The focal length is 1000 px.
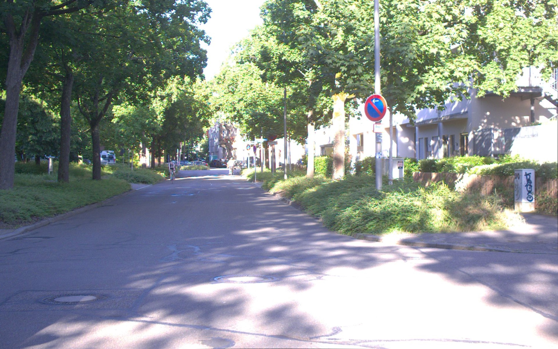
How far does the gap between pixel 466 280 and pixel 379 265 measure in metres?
1.78

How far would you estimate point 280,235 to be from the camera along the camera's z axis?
18.7 m

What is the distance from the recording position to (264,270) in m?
12.9

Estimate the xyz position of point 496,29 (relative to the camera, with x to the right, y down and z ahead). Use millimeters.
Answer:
(6876, -4411, 31265)

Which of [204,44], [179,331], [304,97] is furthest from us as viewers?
[304,97]

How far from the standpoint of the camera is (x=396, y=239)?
1835 cm

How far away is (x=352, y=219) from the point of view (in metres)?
21.0

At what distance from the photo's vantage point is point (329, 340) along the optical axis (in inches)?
326

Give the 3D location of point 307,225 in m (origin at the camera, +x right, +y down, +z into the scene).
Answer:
(0.67, 1.19, 21.94)

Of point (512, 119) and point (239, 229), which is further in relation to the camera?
point (512, 119)

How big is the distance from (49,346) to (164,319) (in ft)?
5.04

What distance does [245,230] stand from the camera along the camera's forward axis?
20.1m

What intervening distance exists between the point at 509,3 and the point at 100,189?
15742 mm

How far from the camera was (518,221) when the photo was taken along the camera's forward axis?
20051 mm

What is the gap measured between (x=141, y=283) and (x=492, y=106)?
36588mm

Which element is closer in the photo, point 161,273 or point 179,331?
point 179,331

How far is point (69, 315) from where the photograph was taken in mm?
9571

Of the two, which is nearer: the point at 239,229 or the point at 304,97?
the point at 239,229

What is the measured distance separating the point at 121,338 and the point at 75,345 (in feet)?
1.55

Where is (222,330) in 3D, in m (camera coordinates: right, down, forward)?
(-0.48, 1.38, 8.66)

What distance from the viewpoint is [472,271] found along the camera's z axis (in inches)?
498

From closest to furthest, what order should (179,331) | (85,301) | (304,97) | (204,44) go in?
(179,331) < (85,301) < (204,44) < (304,97)

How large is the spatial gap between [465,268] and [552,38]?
71.1ft
